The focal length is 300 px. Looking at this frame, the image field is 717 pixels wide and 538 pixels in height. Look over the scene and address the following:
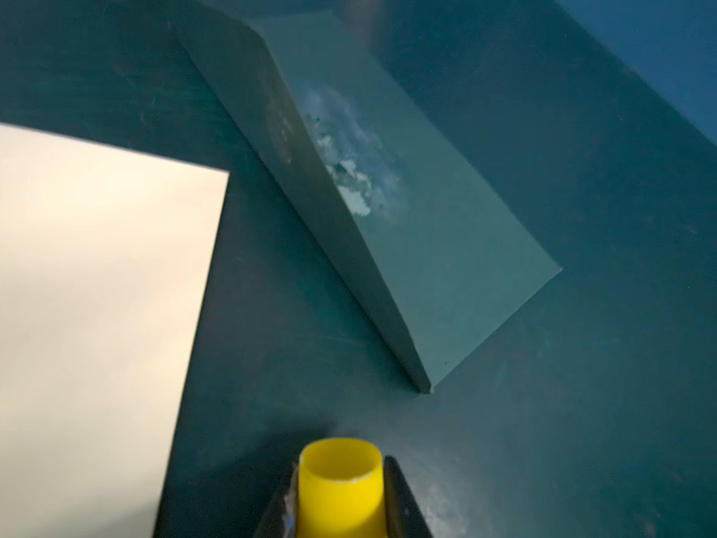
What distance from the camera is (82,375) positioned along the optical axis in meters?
0.084

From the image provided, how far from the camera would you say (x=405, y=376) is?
117mm

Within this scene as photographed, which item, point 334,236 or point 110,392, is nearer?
point 110,392

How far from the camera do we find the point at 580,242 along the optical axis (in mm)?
185

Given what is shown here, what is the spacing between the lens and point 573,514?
11.4cm

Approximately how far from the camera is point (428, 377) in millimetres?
112

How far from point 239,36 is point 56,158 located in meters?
0.082

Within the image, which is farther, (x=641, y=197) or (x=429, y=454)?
(x=641, y=197)

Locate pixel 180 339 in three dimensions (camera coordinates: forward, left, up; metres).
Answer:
(0.097, 0.060, -0.022)

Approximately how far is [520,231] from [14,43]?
0.253m

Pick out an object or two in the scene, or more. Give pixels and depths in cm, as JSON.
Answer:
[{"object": "cap", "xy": [341, 484], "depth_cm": 6.8}, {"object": "green envelope", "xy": [450, 242], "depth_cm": 15.3}]

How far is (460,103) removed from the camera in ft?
0.688

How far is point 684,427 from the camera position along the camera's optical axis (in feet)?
0.488

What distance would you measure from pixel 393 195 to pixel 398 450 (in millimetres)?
107

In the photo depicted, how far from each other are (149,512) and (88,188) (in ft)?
0.348

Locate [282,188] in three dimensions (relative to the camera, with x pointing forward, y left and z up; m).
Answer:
(0.135, 0.035, 0.033)

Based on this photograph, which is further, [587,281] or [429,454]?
[587,281]

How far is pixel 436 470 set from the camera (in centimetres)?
10.6
